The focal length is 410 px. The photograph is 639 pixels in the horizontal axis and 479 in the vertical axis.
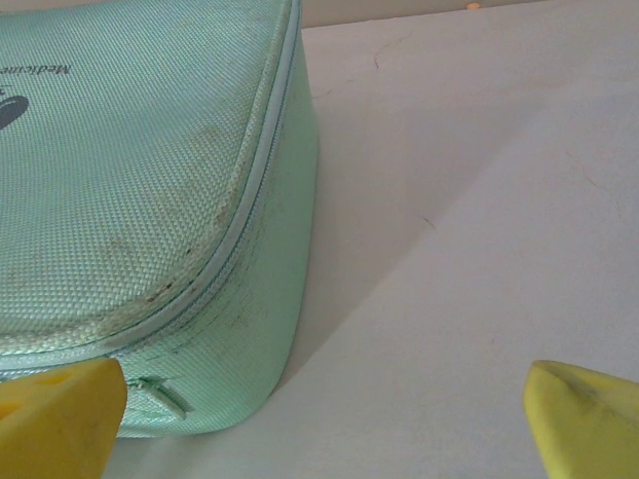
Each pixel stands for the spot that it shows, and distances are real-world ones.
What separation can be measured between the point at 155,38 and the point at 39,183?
9.4 centimetres

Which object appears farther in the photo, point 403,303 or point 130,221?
point 403,303

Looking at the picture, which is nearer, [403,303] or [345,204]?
[403,303]

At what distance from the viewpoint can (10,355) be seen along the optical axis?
0.295ft

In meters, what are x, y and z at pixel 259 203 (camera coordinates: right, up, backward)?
(-0.019, 0.011, -0.125)

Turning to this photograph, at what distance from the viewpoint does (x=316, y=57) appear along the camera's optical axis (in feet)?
1.076

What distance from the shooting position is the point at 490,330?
166 mm

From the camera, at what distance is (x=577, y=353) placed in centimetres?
15.5

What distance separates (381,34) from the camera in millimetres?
339

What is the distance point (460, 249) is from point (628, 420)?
0.434ft

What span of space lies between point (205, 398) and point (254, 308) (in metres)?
0.033

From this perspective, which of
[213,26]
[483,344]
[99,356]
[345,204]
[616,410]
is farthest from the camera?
[345,204]

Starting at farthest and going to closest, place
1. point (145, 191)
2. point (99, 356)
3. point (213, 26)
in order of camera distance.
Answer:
point (213, 26) > point (145, 191) > point (99, 356)

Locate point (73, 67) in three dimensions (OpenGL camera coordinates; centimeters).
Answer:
(-11.2, 7.9, -18.2)

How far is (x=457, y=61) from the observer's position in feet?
0.973

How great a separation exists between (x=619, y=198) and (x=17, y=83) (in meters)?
0.291

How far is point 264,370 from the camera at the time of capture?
14.7 centimetres

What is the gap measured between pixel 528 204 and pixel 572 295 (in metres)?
0.054

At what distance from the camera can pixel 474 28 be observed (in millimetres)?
325

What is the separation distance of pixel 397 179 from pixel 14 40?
214 millimetres

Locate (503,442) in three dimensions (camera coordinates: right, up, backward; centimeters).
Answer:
(6.4, -7.1, -14.0)

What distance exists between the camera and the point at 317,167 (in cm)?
24.3

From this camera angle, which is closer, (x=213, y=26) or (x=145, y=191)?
(x=145, y=191)
